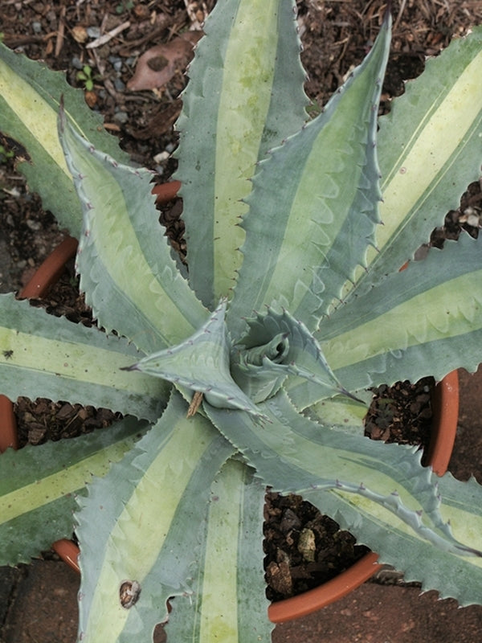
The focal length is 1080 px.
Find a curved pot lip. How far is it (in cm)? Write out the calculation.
Position in the image: (369, 561)
Endpoints: (284, 621), (458, 375)
Span in pixels = sqrt((458 - 284)^2 + (621 - 375)^2) = 301 px
True span: about 19.6 cm
Depth = focal length * true span / span in pixels = 1080 * 19.6 / 301 = 70.3 cm
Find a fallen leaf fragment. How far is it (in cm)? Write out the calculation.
Position in the image: (163, 62)
Endpoints: (128, 88), (202, 32)
Span in pixels = sqrt((202 - 128)^2 + (88 - 32)^2) = 93 px
True span: about 7.1 cm
Depth = focal length * true span / span in pixels = 1080 * 7.1 / 93 = 82.5 cm
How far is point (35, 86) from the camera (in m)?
0.657
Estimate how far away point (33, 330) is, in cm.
62.0
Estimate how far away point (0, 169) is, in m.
0.824
